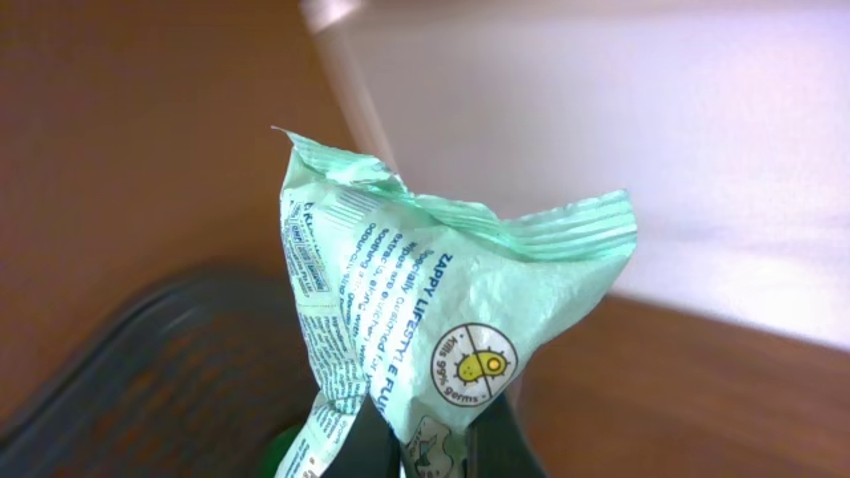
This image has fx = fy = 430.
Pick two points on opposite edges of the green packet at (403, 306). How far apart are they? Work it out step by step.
Actual size ≈ 5.9 cm
Edge pixels: (296, 305), (590, 309)
Apparent size = √((590 − 296)² + (309 − 305)²) = 294 px
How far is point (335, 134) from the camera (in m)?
0.569
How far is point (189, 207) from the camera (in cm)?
39.5
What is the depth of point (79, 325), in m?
0.310
